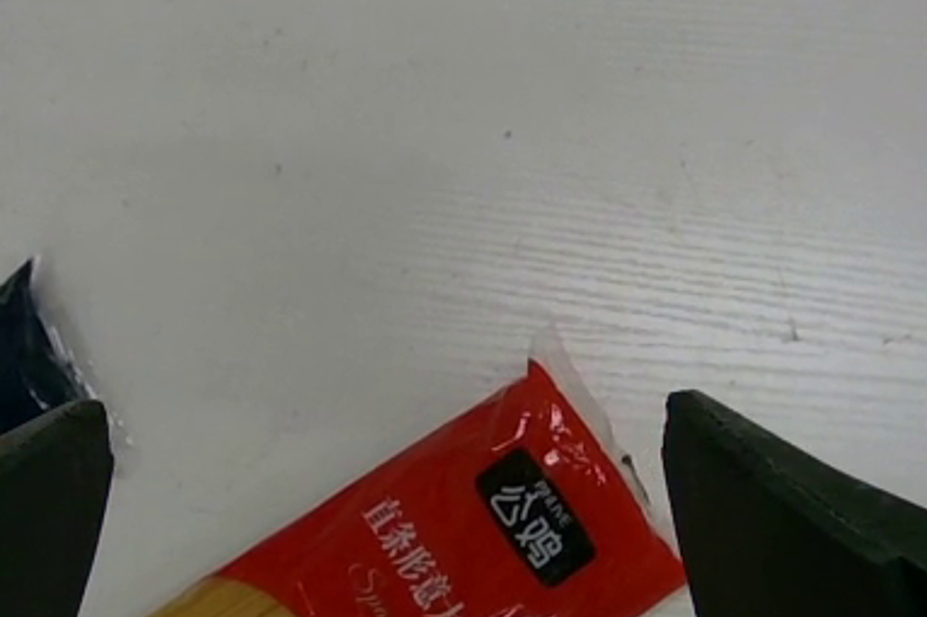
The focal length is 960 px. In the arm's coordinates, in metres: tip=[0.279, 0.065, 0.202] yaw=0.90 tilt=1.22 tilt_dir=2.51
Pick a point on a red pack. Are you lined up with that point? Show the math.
Red pack: at (439, 601)
Where the gripper would land if it went straight down: (461, 519)
Gap right in the image ≈ -0.007 m
Gap up in the image ≈ -0.023 m
Image right, in the arm's axes = (cos(yaw), sin(yaw)) = (cos(0.90), sin(0.90)) = (0.622, 0.783)
Image up, in the arm's axes = (-sin(yaw), cos(yaw)) = (-0.783, 0.622)
Move = gap right × image right + gap up × image up = -0.007 × (0.622, 0.783) + (-0.023) × (-0.783, 0.622) = (0.014, -0.020) m
New position = tip + move = (0.279, 0.065) + (0.014, -0.020) = (0.293, 0.045) m
Length of the move = √(0.014² + (-0.020)²) = 0.024 m
Lined up (within 0.02 m)? 0.024 ≥ 0.02, so no
